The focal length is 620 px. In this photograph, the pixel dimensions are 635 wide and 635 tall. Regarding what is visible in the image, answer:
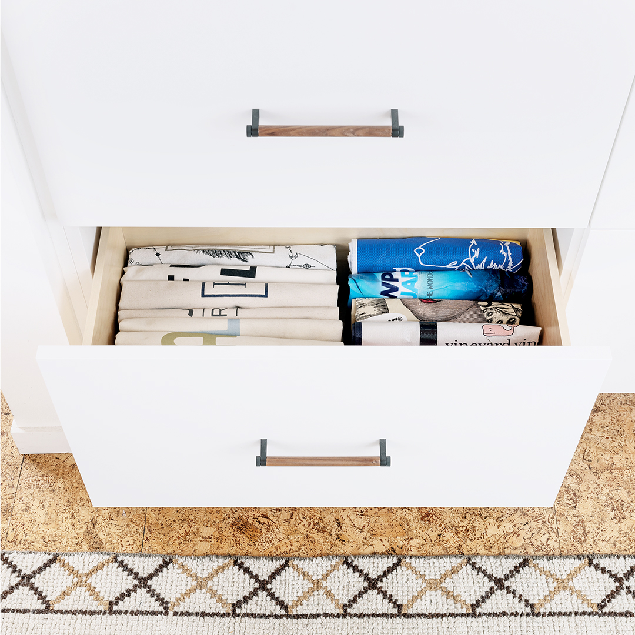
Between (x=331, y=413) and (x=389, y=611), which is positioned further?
(x=389, y=611)

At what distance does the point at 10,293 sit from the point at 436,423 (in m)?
0.54

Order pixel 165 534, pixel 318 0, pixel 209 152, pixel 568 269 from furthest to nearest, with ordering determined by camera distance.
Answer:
pixel 165 534 → pixel 568 269 → pixel 209 152 → pixel 318 0

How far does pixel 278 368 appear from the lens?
0.63 metres

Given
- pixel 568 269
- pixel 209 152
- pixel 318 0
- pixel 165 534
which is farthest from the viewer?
pixel 165 534

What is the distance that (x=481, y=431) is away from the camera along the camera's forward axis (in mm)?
708

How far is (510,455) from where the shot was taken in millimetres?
744

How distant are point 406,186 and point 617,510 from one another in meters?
0.68

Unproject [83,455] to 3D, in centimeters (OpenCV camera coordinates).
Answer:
(-28, 17, 75)

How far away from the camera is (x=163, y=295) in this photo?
878 millimetres

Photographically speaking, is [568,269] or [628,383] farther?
[628,383]

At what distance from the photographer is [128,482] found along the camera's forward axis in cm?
80

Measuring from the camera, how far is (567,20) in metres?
0.56

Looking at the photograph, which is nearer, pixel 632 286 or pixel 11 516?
pixel 632 286

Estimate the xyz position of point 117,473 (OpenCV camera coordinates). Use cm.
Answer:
(-25, 20, 78)

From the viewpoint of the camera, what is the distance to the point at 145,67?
59 centimetres

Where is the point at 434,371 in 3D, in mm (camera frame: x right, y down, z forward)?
(119, 55, 630)

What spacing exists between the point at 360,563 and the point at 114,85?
2.45ft

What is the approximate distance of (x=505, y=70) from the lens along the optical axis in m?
0.60

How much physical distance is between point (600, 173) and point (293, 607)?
2.37 feet

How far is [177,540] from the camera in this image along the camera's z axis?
3.21 feet

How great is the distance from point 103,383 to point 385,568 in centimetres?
55

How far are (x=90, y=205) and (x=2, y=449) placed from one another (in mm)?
587
